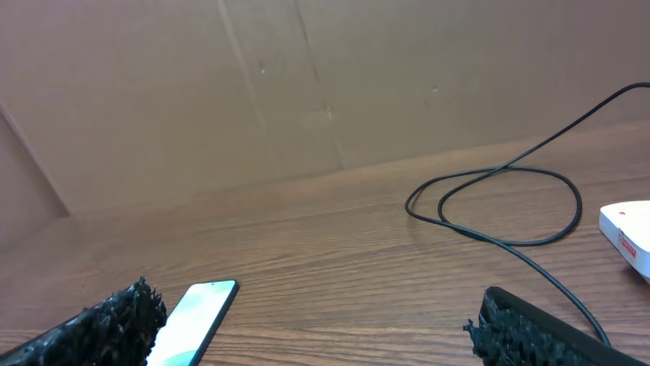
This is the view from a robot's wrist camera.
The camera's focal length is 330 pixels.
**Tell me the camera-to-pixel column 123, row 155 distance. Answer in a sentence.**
The depth of pixel column 123, row 155 is 31 in.

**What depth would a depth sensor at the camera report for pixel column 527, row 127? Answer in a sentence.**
Pixel column 527, row 127 sits 21 in from the camera.

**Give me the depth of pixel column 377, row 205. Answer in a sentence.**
Pixel column 377, row 205 lies at roughly 20 in from the camera.

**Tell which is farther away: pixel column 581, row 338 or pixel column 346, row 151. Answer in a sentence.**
Of the pair pixel column 581, row 338 and pixel column 346, row 151, the one farther out is pixel column 346, row 151.

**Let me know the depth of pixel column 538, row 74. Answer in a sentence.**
The estimated depth of pixel column 538, row 74 from the camera is 20 in.

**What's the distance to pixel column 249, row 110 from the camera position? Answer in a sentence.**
Pixel column 249, row 110 sits 26 in from the camera.

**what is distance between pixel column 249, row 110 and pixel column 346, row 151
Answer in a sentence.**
The distance of pixel column 249, row 110 from pixel column 346, row 151 is about 8 in.

